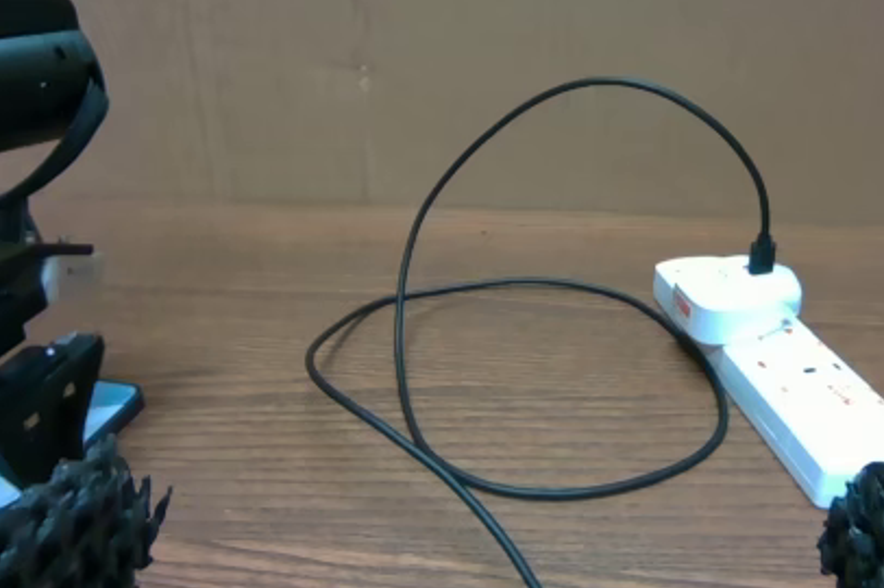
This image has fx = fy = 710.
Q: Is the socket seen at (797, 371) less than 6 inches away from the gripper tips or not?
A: no
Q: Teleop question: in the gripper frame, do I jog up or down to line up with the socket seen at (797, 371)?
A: down
